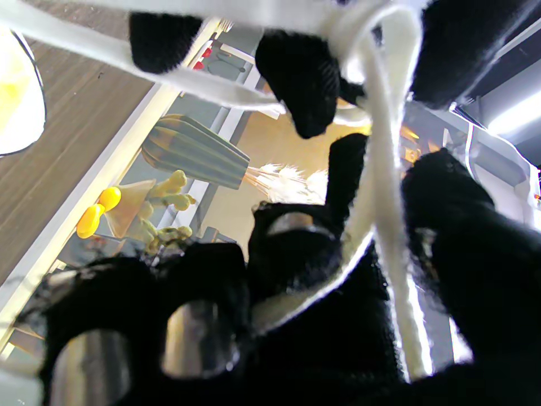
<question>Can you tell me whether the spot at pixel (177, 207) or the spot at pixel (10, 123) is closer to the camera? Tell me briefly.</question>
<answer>Going with the spot at pixel (10, 123).</answer>
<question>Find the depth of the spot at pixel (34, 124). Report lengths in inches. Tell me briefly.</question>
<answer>Estimated at 7.3 in.</answer>
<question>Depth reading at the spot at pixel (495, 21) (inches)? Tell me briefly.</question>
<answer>Estimated at 2.9 in.</answer>
